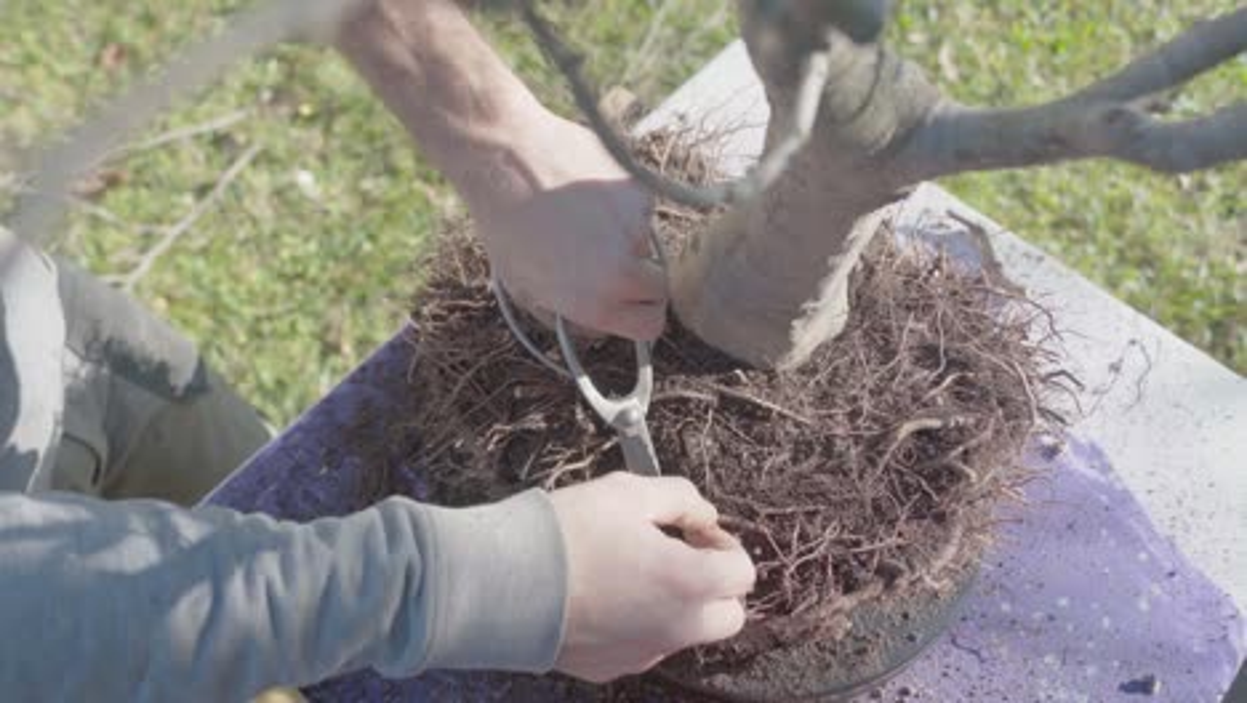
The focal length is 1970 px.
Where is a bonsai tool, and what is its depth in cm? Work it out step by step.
Position in the image: (595, 398)
Edge pixels: (491, 280), (662, 472)
Span in the image = sqrt((662 - 491)^2 + (472 - 280)^2) = 257 px
Actual span: about 13.0 cm
Distance = focal length * actual span / span in the image = 1970 * 13.0 / 257 = 99.6 cm
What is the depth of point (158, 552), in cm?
88.5
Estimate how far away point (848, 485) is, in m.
1.010
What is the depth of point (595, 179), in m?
0.988
